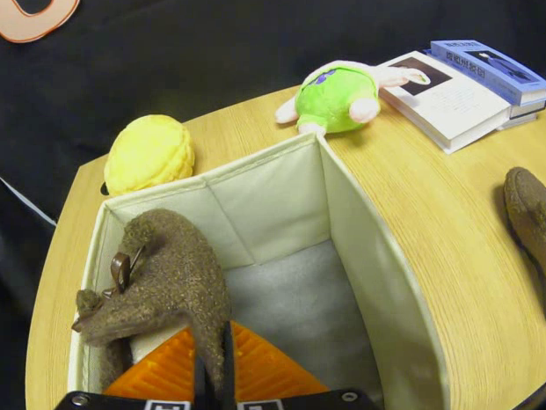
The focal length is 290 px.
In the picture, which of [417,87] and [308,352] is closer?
[308,352]

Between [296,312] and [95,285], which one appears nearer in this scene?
[95,285]

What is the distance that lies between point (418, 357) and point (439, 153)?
35.9 centimetres

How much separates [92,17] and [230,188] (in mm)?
591

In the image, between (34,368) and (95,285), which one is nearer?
(95,285)

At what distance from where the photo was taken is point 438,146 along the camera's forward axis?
0.389 meters

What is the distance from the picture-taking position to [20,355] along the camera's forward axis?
0.505m

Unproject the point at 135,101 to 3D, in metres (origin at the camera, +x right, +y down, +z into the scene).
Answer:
(-0.321, -0.292, 0.599)

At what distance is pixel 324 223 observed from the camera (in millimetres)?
285

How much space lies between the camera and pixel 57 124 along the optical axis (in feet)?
1.894

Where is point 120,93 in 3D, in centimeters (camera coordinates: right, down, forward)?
(-35.0, -31.1, 57.1)

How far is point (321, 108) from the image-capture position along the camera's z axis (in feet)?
1.244

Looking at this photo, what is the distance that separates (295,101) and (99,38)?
466 millimetres

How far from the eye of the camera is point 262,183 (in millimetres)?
224

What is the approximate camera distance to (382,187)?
356 millimetres

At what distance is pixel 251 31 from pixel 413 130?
16.24 inches

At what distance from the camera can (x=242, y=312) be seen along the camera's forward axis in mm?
274

